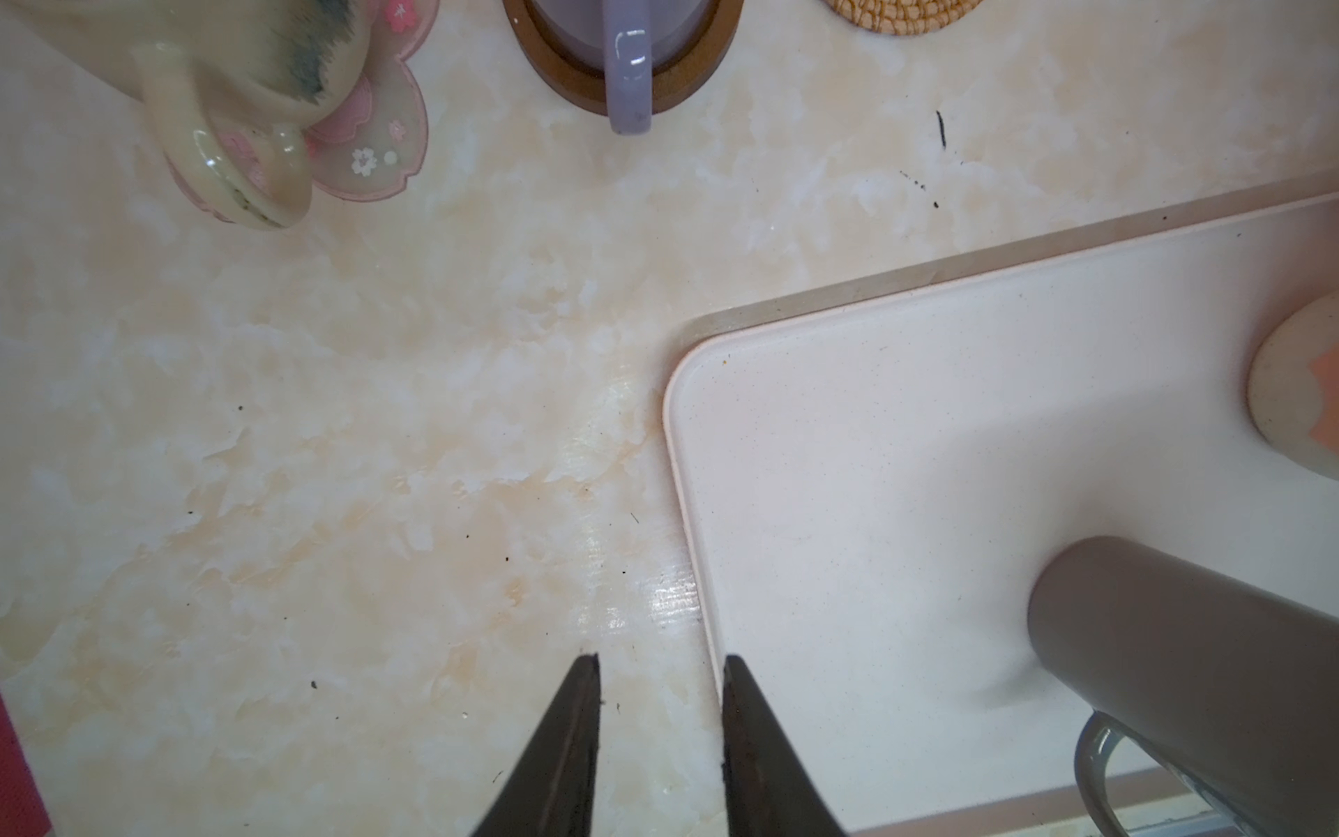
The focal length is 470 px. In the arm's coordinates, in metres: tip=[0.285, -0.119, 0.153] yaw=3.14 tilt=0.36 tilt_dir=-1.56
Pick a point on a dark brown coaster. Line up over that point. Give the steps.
Dark brown coaster: at (579, 88)
Going straight down, the gripper lands at: (655, 486)
Error right in the picture ≈ -0.032 m
Error up in the picture ≈ 0.172 m
Picture right, in the arm's axes = (cos(yaw), sin(yaw)) = (cos(3.14), sin(3.14)) = (-1.000, 0.002)
Picture up, in the arm's axes = (-sin(yaw), cos(yaw)) = (-0.002, -1.000)
Move = error right × picture right + error up × picture up = -0.032 × (-1.000, 0.002) + 0.172 × (-0.002, -1.000) = (0.032, -0.172) m
Target = tip + move = (0.285, -0.119) + (0.032, -0.172) = (0.317, -0.291) m
Length of the move = √(0.032² + (-0.172)²) = 0.175 m
Lined up before moving (within 0.02 m)? 0.175 ≥ 0.02, so no
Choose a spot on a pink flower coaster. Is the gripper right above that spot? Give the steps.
Pink flower coaster: at (377, 145)
Going straight down, the gripper lands at: (655, 486)
Error right in the picture ≈ -0.129 m
Error up in the picture ≈ 0.154 m
Picture right, in the arm's axes = (cos(yaw), sin(yaw)) = (cos(3.14), sin(3.14)) = (-1.000, 0.002)
Picture up, in the arm's axes = (-sin(yaw), cos(yaw)) = (-0.002, -1.000)
Move = error right × picture right + error up × picture up = -0.129 × (-1.000, 0.002) + 0.154 × (-0.002, -1.000) = (0.129, -0.154) m
Target = tip + move = (0.285, -0.119) + (0.129, -0.154) = (0.414, -0.273) m
Length of the move = √(0.129² + (-0.154)²) = 0.201 m
Lined up (within 0.02 m)? 0.201 ≥ 0.02, so no
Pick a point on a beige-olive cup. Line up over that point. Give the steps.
Beige-olive cup: at (217, 88)
Going straight down, the gripper lands at: (655, 486)
Error right in the picture ≈ -0.141 m
Error up in the picture ≈ 0.143 m
Picture right, in the arm's axes = (cos(yaw), sin(yaw)) = (cos(3.14), sin(3.14)) = (-1.000, 0.002)
Picture up, in the arm's axes = (-sin(yaw), cos(yaw)) = (-0.002, -1.000)
Move = error right × picture right + error up × picture up = -0.141 × (-1.000, 0.002) + 0.143 × (-0.002, -1.000) = (0.141, -0.143) m
Target = tip + move = (0.285, -0.119) + (0.141, -0.143) = (0.426, -0.262) m
Length of the move = √(0.141² + (-0.143)²) = 0.201 m
Lined up before moving (within 0.02 m)? 0.201 ≥ 0.02, so no
